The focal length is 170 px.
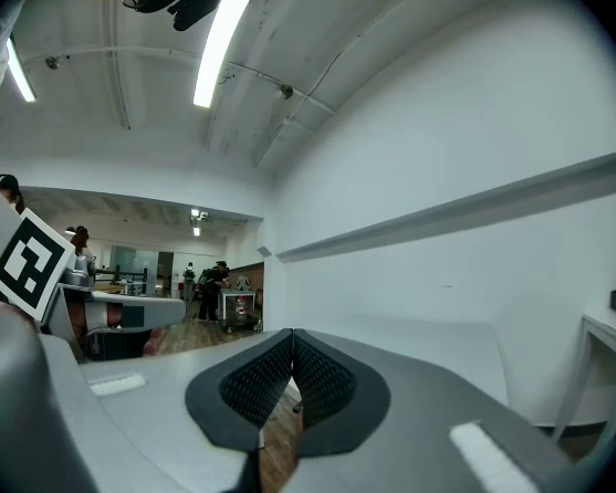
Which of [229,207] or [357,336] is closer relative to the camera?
[357,336]

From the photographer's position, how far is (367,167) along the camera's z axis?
4.218ft

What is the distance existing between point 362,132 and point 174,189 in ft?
8.203

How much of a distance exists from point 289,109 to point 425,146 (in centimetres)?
159.6

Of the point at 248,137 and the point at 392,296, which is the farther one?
the point at 248,137

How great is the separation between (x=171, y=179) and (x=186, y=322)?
2873 millimetres

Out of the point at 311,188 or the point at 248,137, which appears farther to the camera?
the point at 248,137

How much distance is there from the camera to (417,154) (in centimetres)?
94.3

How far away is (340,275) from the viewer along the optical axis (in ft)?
5.347

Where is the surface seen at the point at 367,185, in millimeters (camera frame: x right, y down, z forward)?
(483, -493, 1277)

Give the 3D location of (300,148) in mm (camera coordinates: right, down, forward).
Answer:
(-99, -1420, 2231)

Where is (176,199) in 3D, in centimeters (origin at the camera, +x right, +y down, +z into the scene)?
(-186.4, -68.5, 194.6)

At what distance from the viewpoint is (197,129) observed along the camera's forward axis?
1.988 m

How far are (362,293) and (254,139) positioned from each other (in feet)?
8.494

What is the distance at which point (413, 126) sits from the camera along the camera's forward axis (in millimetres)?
949

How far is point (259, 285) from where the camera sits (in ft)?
11.279

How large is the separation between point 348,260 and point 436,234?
78.0 centimetres

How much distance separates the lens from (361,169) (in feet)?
4.392

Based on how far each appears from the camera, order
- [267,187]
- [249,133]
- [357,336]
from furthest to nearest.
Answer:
1. [267,187]
2. [249,133]
3. [357,336]

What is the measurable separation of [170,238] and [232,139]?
4555 millimetres

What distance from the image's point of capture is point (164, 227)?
462.2 cm

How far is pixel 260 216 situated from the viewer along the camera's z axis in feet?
8.711

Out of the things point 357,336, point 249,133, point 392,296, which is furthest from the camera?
point 249,133
